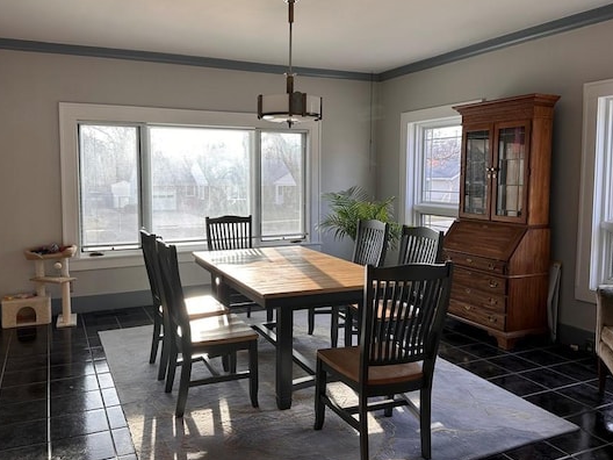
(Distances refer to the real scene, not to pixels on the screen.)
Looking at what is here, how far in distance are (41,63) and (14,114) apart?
0.54m

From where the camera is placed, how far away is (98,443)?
2627mm

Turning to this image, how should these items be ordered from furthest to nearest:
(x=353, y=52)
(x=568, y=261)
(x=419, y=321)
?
(x=353, y=52)
(x=568, y=261)
(x=419, y=321)

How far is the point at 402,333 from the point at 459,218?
265 centimetres

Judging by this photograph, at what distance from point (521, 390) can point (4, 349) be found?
3.79 meters

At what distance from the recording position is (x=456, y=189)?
5410 millimetres

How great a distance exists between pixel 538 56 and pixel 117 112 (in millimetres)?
3843

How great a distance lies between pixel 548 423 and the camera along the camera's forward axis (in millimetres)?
2955

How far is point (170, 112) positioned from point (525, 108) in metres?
3.30

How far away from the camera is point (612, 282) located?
4045mm

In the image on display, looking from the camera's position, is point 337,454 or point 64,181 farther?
point 64,181

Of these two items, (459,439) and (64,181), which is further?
(64,181)

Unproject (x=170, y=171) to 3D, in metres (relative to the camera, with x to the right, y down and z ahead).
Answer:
(-1.43, -0.62, 5.33)

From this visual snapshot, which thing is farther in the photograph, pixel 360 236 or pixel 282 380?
pixel 360 236

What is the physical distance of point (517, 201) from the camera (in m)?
4.26

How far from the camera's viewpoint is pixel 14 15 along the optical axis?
12.4ft

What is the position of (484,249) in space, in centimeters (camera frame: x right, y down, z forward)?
(147, 16, 434)

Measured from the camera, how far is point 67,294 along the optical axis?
4.62m

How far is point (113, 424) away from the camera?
2.82 m

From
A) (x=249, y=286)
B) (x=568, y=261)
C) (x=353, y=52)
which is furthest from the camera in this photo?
(x=353, y=52)

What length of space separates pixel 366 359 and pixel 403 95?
4.18 metres

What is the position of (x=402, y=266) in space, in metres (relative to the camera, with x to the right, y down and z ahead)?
(0.42, 0.16, 2.30)

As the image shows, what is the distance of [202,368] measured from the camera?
12.0 feet
